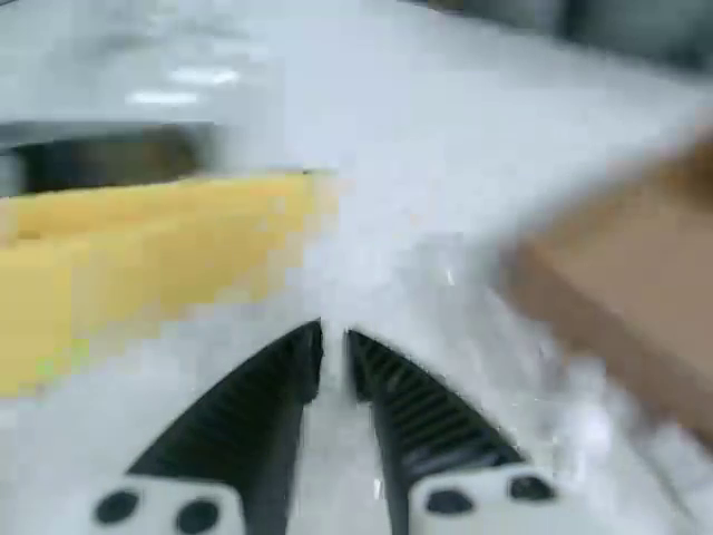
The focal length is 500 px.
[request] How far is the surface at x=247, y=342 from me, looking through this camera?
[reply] Approx. 26.4 cm.
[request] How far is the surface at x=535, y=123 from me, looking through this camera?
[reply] Approx. 35.4 cm.
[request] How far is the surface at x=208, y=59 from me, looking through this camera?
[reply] Approx. 42.8 cm.
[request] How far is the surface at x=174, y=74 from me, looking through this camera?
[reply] Approx. 41.7 cm.
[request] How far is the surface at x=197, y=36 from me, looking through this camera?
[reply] Approx. 45.3 cm.
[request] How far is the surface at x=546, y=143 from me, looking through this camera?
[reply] Approx. 34.1 cm.
